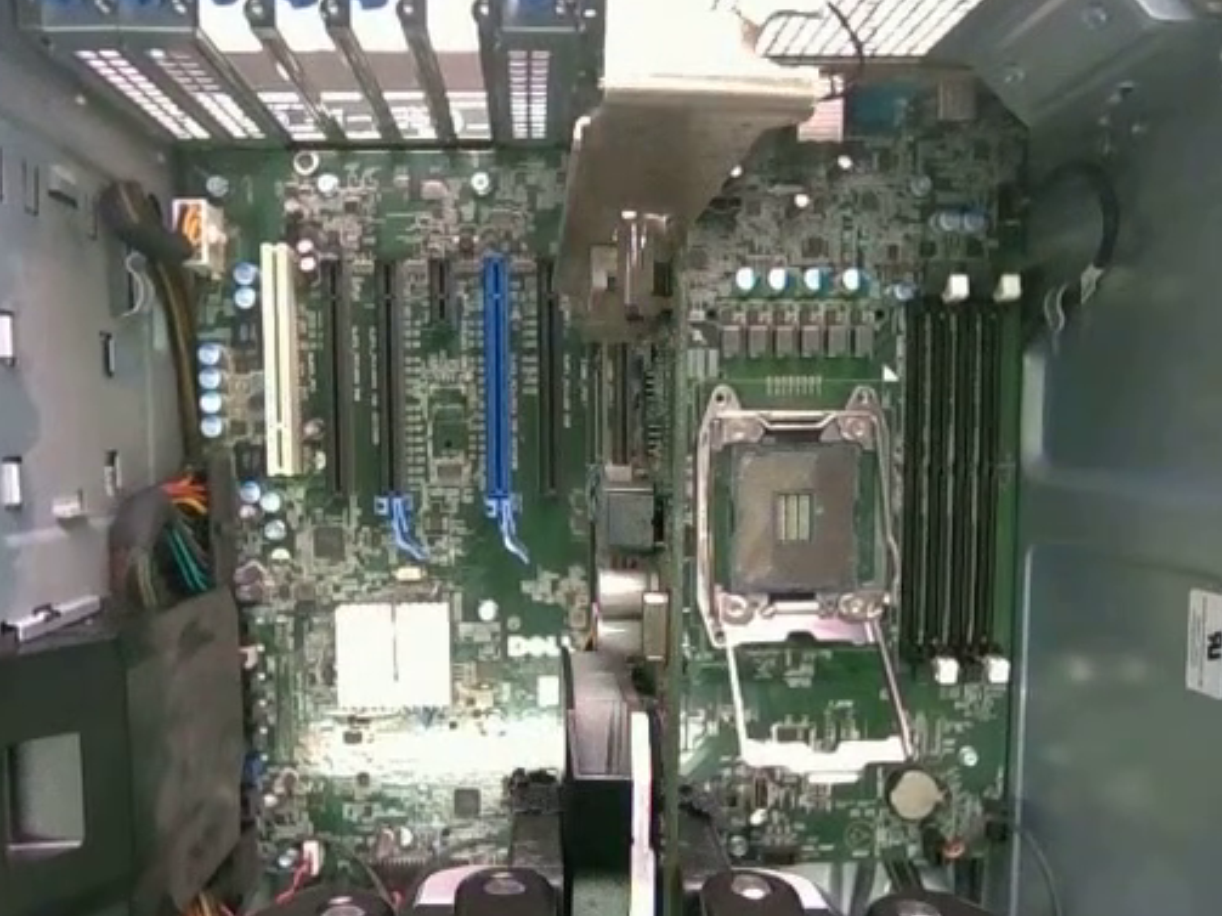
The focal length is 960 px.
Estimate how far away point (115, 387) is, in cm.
31.5
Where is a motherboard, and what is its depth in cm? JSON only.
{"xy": [426, 654], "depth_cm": 37.2}
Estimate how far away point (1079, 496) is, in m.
0.34
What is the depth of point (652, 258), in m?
0.14
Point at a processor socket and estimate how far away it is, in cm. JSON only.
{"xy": [798, 518], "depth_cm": 38.0}
